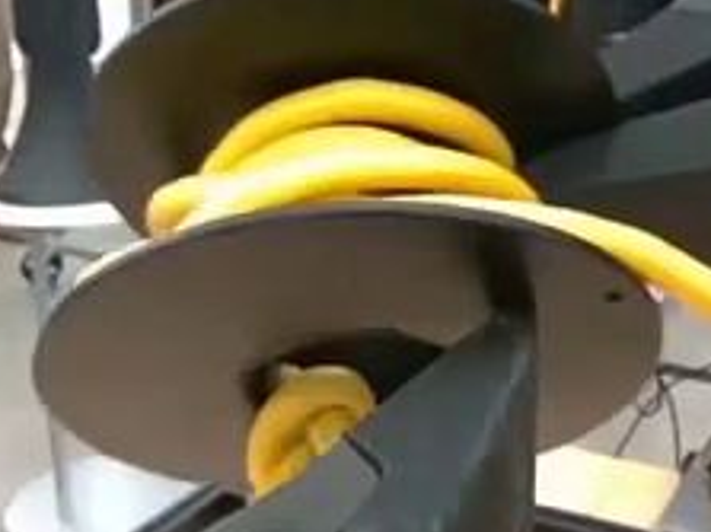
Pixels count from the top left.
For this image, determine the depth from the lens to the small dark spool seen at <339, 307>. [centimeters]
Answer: Roughly 11 cm.
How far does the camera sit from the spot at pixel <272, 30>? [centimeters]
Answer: Roughly 11 cm.
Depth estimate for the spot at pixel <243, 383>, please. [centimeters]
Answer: Roughly 12 cm.
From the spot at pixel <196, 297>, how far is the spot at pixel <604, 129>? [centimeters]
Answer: Roughly 6 cm.
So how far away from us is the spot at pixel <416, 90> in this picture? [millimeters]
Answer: Roughly 119 mm.
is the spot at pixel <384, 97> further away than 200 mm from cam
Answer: No.
